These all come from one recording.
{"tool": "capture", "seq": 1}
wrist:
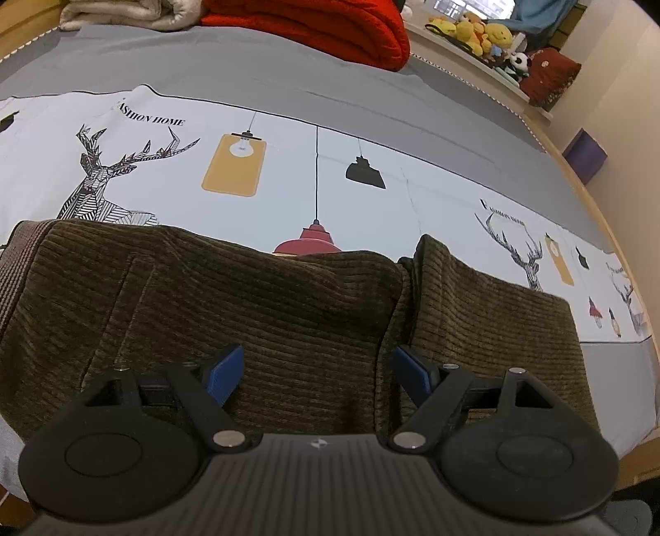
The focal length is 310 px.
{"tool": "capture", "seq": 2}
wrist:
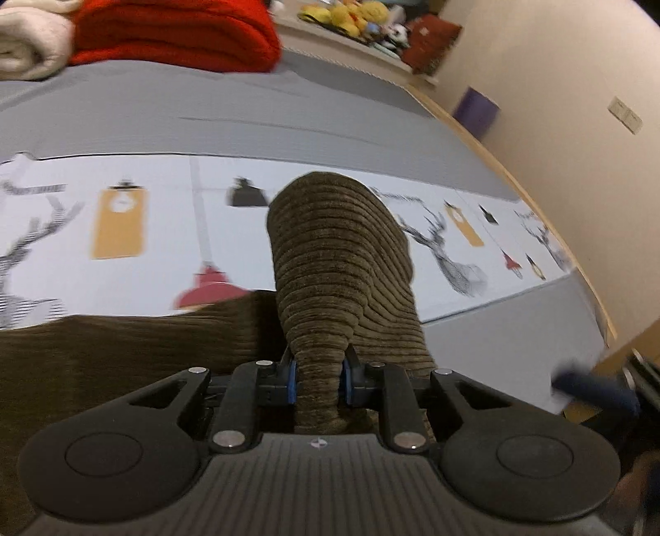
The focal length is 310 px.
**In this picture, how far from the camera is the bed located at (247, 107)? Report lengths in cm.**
About 54 cm.

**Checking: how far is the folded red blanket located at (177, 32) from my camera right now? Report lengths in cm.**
That's 50 cm.

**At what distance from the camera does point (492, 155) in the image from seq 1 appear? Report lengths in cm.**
It's roughly 65 cm from the lens.

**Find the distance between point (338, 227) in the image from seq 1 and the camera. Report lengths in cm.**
It's 33 cm away.

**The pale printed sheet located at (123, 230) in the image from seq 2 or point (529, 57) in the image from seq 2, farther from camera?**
Point (529, 57) in the image from seq 2, it's more distant.

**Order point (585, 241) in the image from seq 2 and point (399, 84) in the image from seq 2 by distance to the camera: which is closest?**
Going with point (585, 241) in the image from seq 2.

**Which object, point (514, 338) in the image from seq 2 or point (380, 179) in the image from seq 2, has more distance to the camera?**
Point (380, 179) in the image from seq 2 is the more distant one.

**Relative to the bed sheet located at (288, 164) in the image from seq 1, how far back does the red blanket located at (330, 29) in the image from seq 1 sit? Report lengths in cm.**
Estimated 24 cm.

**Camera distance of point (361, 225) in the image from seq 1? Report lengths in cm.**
Its depth is about 35 cm.

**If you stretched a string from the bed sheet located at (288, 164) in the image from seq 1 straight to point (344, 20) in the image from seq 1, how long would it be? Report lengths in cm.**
My estimate is 56 cm.

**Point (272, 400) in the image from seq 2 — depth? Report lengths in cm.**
I'd estimate 10 cm.

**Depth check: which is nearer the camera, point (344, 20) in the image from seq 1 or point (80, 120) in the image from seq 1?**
Point (80, 120) in the image from seq 1 is nearer.

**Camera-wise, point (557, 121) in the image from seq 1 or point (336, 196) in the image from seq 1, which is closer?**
Point (336, 196) in the image from seq 1, I think.

